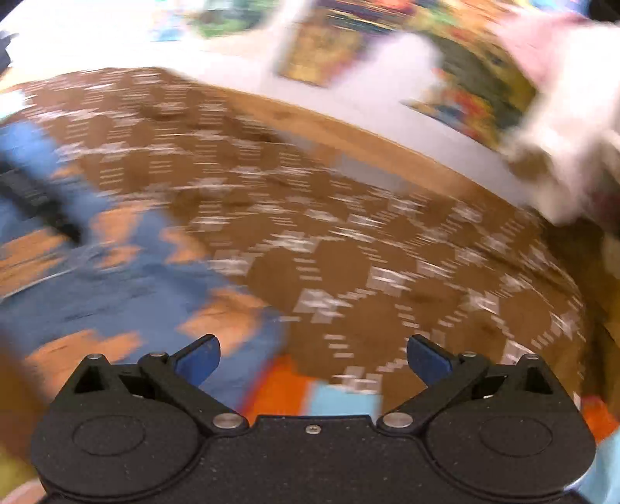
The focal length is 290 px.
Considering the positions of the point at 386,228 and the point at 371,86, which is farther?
the point at 371,86

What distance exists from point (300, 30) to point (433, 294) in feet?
1.981

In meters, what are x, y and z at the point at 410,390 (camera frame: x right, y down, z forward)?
(0.074, 0.095, 0.197)

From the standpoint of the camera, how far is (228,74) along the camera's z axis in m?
0.548

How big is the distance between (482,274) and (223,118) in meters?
0.458

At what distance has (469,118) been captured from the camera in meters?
0.466

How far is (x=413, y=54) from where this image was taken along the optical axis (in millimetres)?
447

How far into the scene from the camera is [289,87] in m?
0.534

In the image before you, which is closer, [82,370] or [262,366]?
[82,370]

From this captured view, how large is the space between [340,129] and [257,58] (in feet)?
0.934

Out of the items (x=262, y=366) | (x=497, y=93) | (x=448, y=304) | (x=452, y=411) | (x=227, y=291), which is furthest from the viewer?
(x=497, y=93)

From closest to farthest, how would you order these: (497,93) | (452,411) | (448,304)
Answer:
(452,411), (448,304), (497,93)

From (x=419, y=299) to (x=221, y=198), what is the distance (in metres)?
0.259

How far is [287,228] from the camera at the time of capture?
0.963 feet

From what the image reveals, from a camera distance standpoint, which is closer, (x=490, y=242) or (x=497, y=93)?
(x=490, y=242)

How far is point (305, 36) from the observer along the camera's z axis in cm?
48.1

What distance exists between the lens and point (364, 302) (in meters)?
0.250

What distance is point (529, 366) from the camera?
0.229ft

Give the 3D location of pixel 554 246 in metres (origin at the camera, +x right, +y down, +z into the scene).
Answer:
(0.324, -0.027, 0.288)

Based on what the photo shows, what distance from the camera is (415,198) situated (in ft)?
1.391

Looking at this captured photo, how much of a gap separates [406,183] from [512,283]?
287 mm

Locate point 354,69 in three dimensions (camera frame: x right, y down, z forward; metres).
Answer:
(0.084, -0.403, 0.490)

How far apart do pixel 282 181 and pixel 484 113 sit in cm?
43.4
